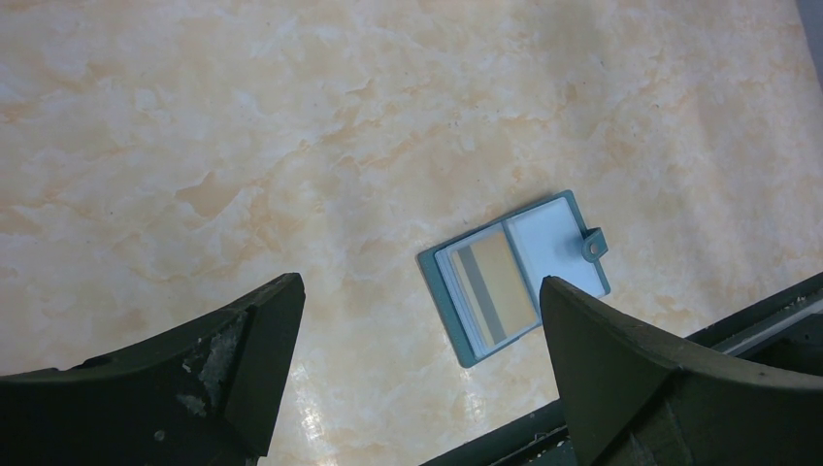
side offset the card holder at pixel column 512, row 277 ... right: 8.2 cm
